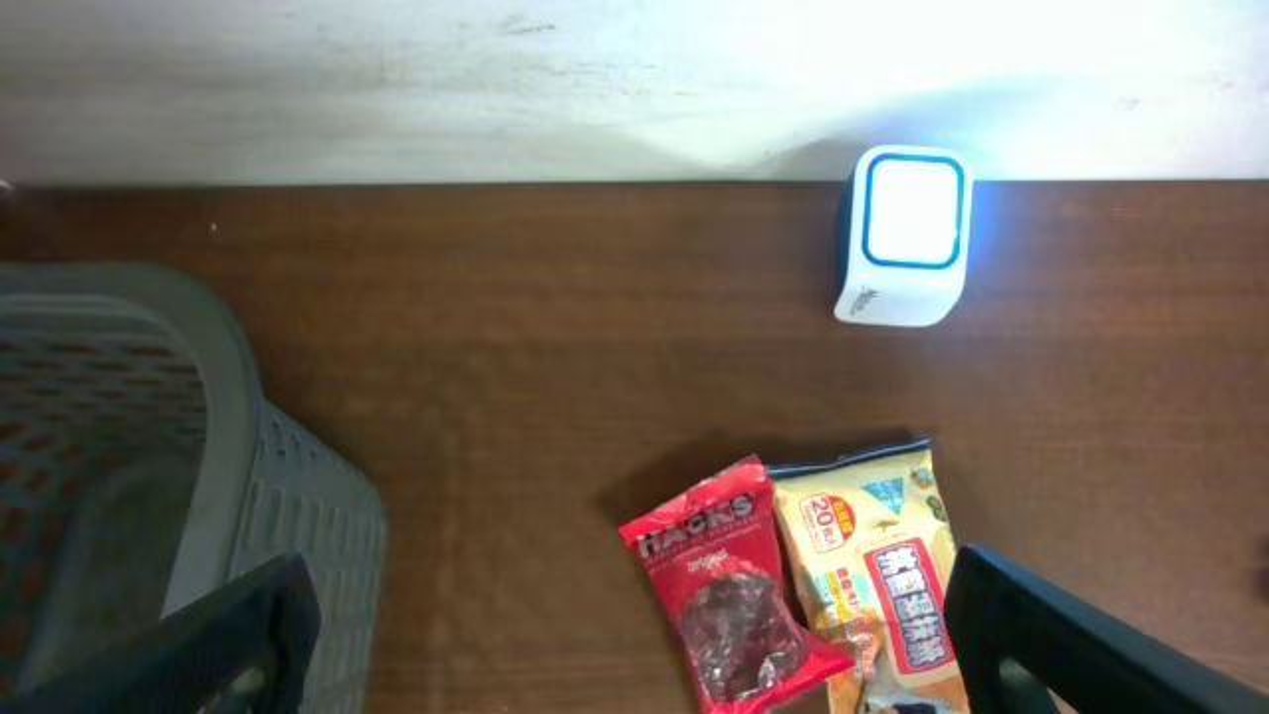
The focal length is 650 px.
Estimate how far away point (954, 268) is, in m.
0.491
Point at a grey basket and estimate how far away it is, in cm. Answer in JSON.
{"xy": [169, 484], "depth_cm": 48.6}
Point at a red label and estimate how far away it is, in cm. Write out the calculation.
Position in the image: (901, 566)
Edges: (894, 543), (931, 668)
Span in the image = √((931 - 894)² + (668 - 543)²) = 130 px
Actual span ≈ 8.4 cm
Distance = focal length · actual span / span in the image = 650 · 8.4 / 130 = 42.0 cm
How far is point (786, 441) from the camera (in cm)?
51.7
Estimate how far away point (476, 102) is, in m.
0.503
